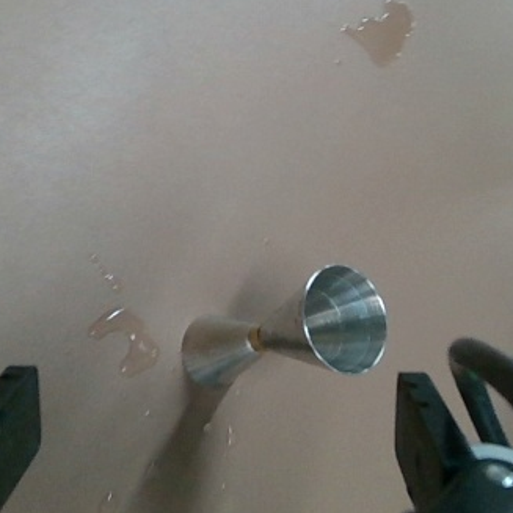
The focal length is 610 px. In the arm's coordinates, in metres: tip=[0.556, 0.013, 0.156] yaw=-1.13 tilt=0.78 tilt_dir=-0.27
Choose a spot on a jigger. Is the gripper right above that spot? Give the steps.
Jigger: at (333, 325)
Spot straight below the gripper: (47, 438)
Gap right in the image ≈ 0.103 m
Gap up in the image ≈ 0.047 m
Image right, in the arm's axes = (cos(yaw), sin(yaw)) = (cos(-1.13), sin(-1.13)) = (0.427, -0.904)
Image up, in the arm's axes = (-sin(yaw), cos(yaw)) = (0.904, 0.427)
Move = gap right · image right + gap up · image up = 0.103 · (0.427, -0.904) + 0.047 · (0.904, 0.427) = (0.086, -0.073) m
New position = tip + move = (0.556, 0.013) + (0.086, -0.073) = (0.642, -0.060) m
Length of the move = √(0.086² + (-0.073)²) = 0.113 m
Lined up (within 0.02 m)? 0.113 ≥ 0.02, so no
